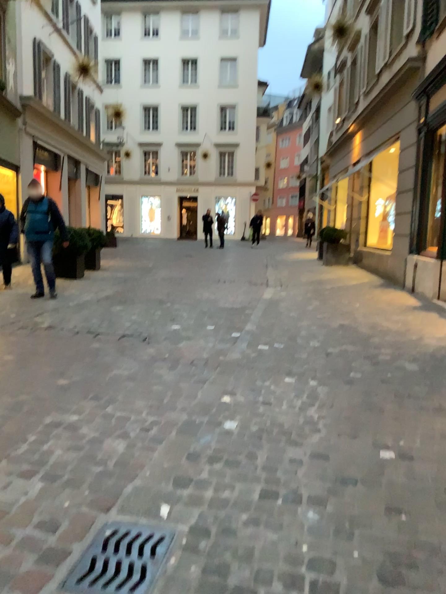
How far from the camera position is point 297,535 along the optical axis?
203 cm

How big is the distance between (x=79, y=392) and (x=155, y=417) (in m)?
0.76

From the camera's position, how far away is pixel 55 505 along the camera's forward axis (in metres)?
2.19

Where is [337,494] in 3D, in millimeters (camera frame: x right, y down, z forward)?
(547, 972, 2344)

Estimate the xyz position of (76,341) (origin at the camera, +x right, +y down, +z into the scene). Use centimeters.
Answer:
(-147, 51, 497)

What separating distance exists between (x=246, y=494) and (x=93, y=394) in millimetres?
1639

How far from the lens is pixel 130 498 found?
7.43 ft

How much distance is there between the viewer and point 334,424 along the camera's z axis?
317 centimetres

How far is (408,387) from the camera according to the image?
392 cm

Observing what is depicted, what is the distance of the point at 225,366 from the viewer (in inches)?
170

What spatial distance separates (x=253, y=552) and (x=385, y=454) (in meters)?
1.14

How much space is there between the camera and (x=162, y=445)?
2.81 metres

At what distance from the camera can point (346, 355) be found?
187 inches

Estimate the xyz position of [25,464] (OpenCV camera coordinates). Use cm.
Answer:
(-102, 90, 256)

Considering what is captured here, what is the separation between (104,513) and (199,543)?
18.0 inches

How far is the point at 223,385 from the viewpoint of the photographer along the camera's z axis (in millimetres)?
3848
